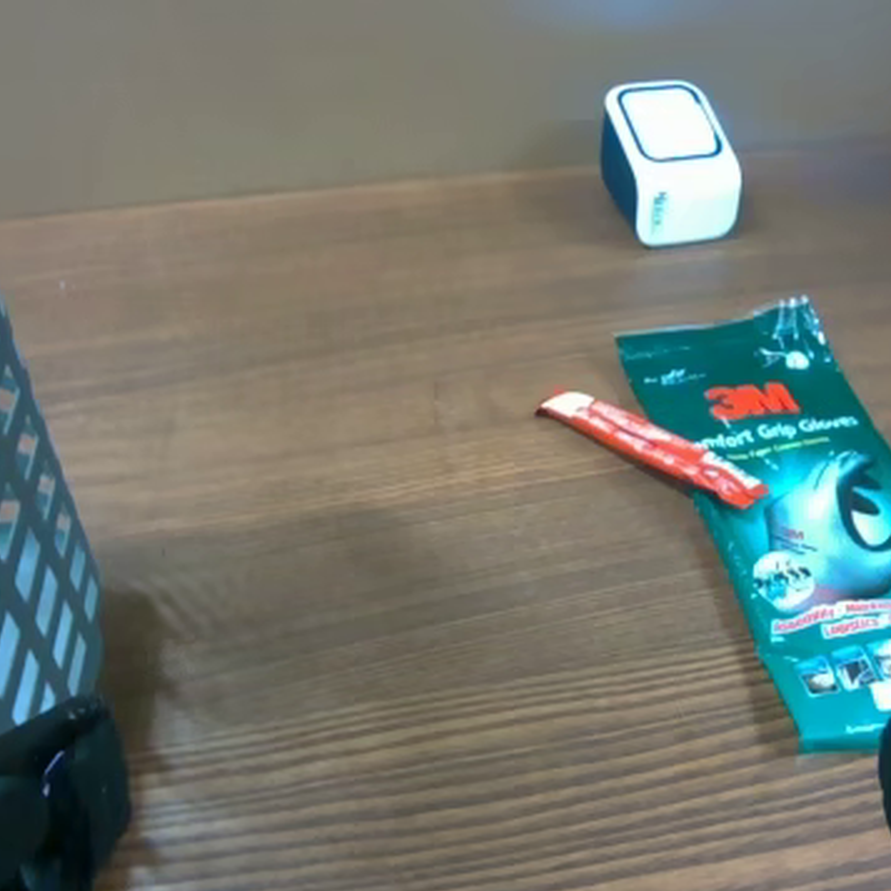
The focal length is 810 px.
Rotating the picture 90 degrees counterclockwise, which would sit farther right, the mint-green packet at <882, 625> or the long red stick pack at <600, 420>?
the mint-green packet
To stack the mint-green packet at <882, 625> on top of the long red stick pack at <600, 420>, which way across the picture must the mint-green packet at <882, 625> be moved, left or right?
left
Suppose a haze effect is added that grows stronger toward the bottom of the picture; which of the long red stick pack at <600, 420> or the mint-green packet at <882, 625> looks hazier?
the mint-green packet
If an object sitting exactly at the photo's centre swapped places with the long red stick pack at <600, 420>, which way would that object move, left or right?
right
